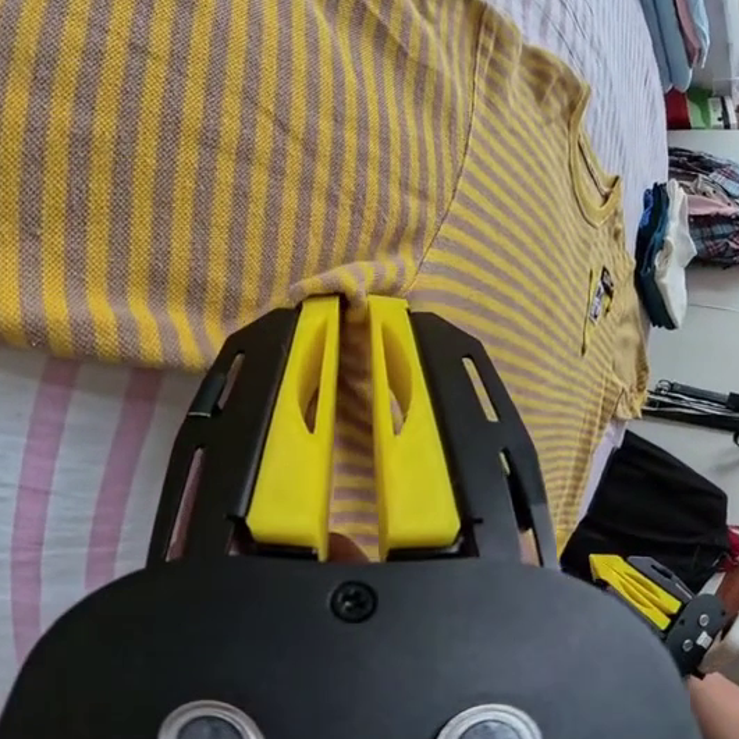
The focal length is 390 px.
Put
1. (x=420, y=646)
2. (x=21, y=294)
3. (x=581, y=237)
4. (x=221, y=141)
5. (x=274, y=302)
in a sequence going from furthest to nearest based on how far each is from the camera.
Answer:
(x=581, y=237)
(x=274, y=302)
(x=221, y=141)
(x=21, y=294)
(x=420, y=646)

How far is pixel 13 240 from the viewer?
6.4 centimetres

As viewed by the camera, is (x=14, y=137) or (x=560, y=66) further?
(x=560, y=66)

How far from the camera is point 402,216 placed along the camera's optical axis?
0.487ft

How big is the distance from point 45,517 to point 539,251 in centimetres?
29.4

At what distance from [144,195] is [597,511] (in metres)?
1.404

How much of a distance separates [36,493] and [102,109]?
11.0 centimetres

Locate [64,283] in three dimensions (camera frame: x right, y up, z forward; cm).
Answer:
(-7.4, 1.8, 7.6)

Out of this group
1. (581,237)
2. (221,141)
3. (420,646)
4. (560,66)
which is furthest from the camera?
(581,237)

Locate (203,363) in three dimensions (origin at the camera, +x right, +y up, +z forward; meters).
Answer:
(-0.046, 0.001, 0.105)

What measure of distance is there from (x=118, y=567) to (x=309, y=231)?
13.5cm

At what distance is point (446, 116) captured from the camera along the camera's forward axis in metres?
0.154

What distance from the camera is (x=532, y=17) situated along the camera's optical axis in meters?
0.206

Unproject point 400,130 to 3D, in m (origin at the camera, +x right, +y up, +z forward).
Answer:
(0.014, 0.094, 0.137)

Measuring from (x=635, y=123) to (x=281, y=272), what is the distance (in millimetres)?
691

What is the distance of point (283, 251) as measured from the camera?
0.116 metres

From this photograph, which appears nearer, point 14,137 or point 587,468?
point 14,137

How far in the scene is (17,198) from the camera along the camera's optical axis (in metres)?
0.061

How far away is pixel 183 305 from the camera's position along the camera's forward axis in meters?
0.099

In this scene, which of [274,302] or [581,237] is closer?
[274,302]

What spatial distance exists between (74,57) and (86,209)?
0.040 meters

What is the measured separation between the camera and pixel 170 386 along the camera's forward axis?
0.113 m

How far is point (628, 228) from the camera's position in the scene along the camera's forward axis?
0.479 m
